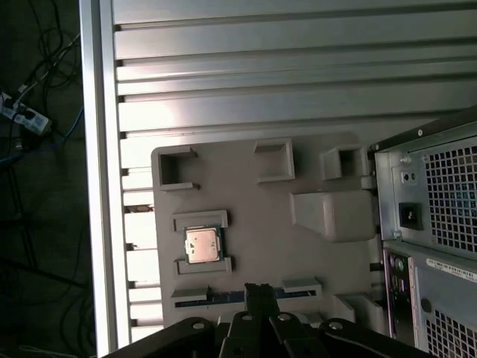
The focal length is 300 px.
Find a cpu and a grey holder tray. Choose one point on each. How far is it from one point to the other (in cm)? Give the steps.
Cpu: at (202, 244), depth: about 29.2 cm
Grey holder tray: at (298, 253), depth: about 30.6 cm
Difference across the image: about 9.9 cm
Depth difference = 30.6 - 29.2 = 1.4 cm
Straight-line distance = sqrt(difference across the image^2 + depth difference^2) = sqrt(9.9^2 + 1.4^2) = 10.0 cm
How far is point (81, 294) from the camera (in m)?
1.124
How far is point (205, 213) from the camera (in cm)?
29.6
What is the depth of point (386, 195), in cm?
30.5
